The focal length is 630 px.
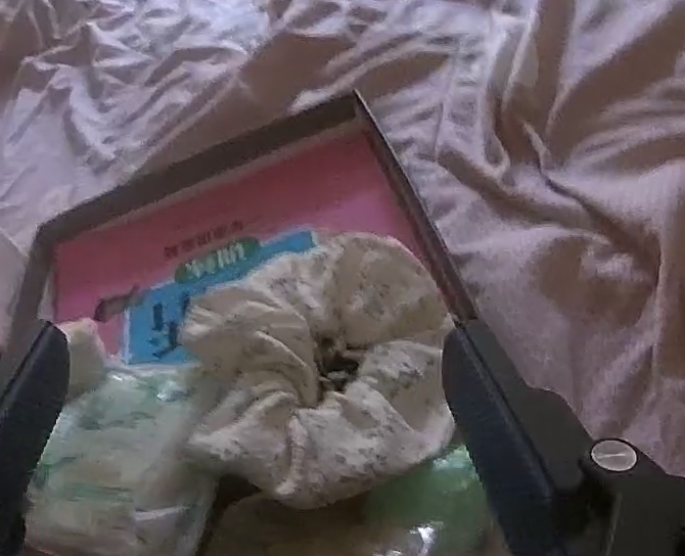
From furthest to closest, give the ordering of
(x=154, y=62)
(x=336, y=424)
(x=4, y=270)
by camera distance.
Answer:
1. (x=154, y=62)
2. (x=4, y=270)
3. (x=336, y=424)

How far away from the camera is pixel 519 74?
336mm

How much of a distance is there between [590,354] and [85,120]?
0.47 m

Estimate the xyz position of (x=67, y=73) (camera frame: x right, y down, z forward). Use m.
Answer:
(-0.288, -0.210, 0.594)

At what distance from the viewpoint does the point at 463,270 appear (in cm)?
25.6

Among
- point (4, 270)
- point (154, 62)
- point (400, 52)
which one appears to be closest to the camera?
point (4, 270)

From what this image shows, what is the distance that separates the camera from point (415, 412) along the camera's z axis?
0.19 m

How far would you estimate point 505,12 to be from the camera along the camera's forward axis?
1.328 ft

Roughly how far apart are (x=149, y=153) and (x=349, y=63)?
0.15 meters

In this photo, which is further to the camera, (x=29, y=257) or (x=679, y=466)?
(x=29, y=257)

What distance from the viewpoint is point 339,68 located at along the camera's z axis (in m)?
0.43

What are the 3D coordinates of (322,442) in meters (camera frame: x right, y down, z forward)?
(-0.005, 0.046, 0.172)

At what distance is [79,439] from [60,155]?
0.39 metres

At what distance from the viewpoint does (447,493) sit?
0.17 m

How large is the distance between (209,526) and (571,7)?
14.28 inches

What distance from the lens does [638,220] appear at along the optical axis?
0.24 meters

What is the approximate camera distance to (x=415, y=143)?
343mm

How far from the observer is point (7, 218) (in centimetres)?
45.8

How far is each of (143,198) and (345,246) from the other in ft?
0.65

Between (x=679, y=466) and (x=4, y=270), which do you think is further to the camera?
(x=4, y=270)

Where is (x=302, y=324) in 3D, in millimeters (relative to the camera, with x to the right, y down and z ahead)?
(-12, 15, 196)

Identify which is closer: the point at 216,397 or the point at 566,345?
the point at 216,397

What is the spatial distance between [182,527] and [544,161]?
237 mm
